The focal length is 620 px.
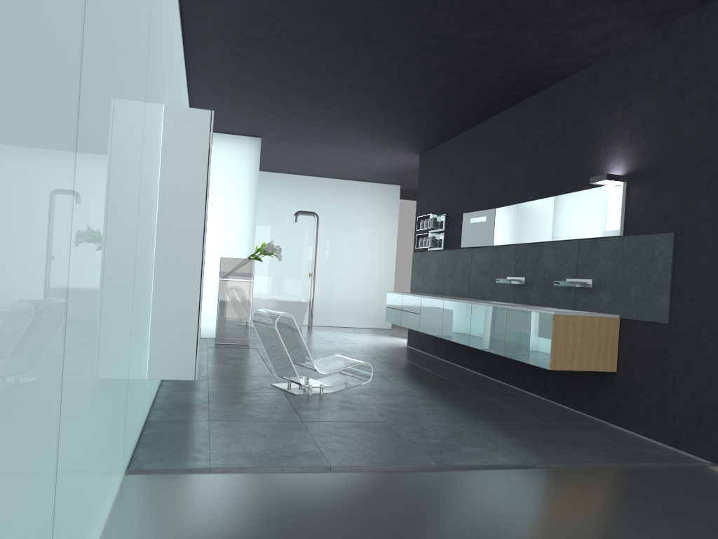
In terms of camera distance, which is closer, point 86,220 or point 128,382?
point 86,220

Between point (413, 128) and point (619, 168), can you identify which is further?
point (413, 128)

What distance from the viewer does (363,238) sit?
632 inches

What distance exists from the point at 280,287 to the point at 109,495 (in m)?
12.4

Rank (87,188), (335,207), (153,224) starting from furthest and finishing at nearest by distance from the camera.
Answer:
(335,207)
(153,224)
(87,188)

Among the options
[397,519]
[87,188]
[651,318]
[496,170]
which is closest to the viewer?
[87,188]

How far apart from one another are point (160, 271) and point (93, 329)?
2.69m

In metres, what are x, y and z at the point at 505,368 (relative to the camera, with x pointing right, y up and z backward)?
(1.96, -1.14, -8.34)

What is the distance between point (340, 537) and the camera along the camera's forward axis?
312cm

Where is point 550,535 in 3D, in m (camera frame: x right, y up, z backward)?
(1.02, -1.34, -3.31)

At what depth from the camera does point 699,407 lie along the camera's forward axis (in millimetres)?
5076

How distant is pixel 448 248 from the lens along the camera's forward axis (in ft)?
34.6

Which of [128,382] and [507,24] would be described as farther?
[507,24]

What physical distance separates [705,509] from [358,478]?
7.12 feet

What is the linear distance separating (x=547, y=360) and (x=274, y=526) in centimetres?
360

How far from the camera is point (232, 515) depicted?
10.8 feet

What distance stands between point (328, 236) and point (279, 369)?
9.14 m

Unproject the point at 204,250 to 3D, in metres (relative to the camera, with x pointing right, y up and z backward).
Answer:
(-1.27, 0.26, -5.10)

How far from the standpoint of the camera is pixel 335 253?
1588 cm

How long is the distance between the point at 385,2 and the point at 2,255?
5103 mm

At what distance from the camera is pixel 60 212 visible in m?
1.76

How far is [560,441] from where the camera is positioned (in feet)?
17.5

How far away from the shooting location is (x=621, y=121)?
627 cm
